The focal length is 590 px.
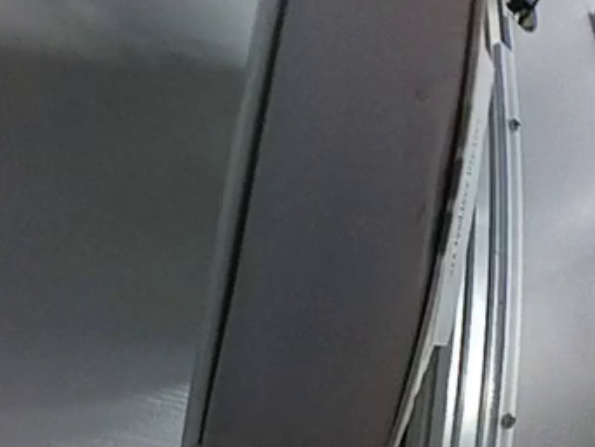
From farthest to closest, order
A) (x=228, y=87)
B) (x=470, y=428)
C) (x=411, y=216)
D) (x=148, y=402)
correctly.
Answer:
(x=470, y=428) > (x=228, y=87) > (x=148, y=402) > (x=411, y=216)

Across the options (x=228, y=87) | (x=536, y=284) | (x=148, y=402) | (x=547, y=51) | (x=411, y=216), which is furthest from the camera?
(x=547, y=51)

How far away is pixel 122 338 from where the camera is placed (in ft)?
0.760

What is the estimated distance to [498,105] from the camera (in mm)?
468

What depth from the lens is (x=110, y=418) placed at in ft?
0.724

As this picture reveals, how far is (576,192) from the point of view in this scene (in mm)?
567

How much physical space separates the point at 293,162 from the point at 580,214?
528 mm

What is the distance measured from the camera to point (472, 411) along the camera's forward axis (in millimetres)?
369

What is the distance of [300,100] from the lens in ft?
0.402

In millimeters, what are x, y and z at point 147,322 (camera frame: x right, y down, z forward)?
(-62, 42, 240)

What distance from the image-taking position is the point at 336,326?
0.115 metres

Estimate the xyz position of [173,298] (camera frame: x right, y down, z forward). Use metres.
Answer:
(-0.053, 0.033, 0.251)

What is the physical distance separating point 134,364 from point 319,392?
0.139 m

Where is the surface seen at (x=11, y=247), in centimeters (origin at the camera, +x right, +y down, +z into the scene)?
(-10.8, 1.0, 20.6)

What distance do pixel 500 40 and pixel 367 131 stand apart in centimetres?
45.2

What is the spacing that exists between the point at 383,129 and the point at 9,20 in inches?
7.24

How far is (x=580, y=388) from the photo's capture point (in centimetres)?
50.4

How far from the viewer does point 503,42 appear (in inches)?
20.12

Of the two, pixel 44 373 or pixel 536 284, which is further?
pixel 536 284

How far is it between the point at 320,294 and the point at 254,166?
0.098 feet

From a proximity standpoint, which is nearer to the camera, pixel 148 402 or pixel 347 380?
pixel 347 380

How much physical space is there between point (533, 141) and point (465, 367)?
241 millimetres

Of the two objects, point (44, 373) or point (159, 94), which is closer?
point (44, 373)
